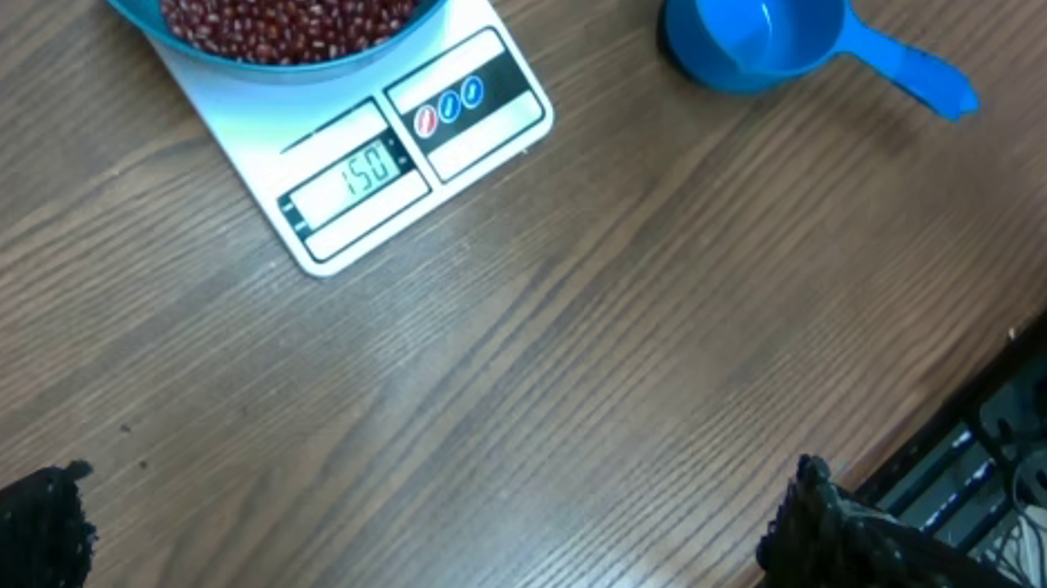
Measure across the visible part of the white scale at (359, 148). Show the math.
Real size: about 15.3 cm
Opposite edges: (236, 167), (488, 1)
Apparent size = sqrt((488 - 236)^2 + (167 - 1)^2) = 302 px
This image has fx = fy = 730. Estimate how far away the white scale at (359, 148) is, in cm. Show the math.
Depth = focal length * real size / apparent size = 730 * 15.3 / 302 = 37.0 cm
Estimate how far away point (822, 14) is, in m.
0.381
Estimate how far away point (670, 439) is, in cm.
38.4
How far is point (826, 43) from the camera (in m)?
0.373
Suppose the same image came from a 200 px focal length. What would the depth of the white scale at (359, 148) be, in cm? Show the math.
Depth = focal length * real size / apparent size = 200 * 15.3 / 302 = 10.1 cm
